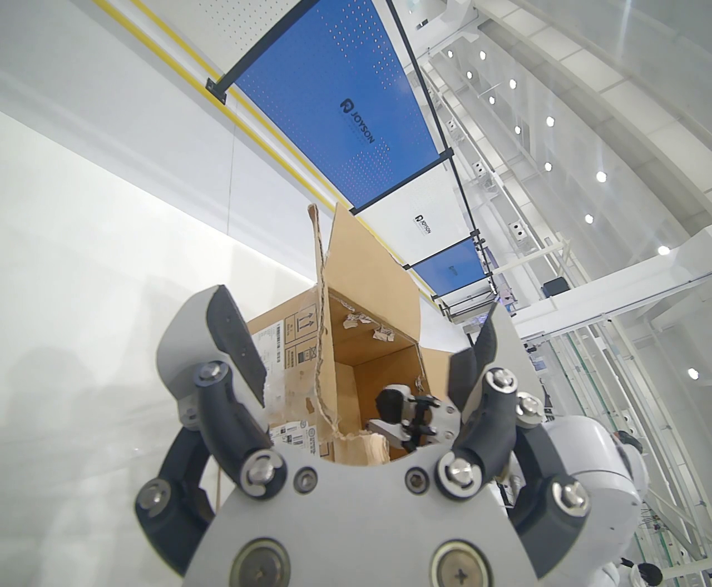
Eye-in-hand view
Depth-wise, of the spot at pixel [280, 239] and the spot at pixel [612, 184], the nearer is the spot at pixel [280, 239].
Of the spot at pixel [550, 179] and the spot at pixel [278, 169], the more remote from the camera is the spot at pixel [550, 179].
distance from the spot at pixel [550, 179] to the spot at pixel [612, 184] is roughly 1.26m
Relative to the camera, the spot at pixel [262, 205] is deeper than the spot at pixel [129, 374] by 1.32m.
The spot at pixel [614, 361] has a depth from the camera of 5.52m.
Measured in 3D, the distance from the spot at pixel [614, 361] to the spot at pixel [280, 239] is 7.44m.
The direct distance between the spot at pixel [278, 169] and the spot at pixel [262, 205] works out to 0.50m.
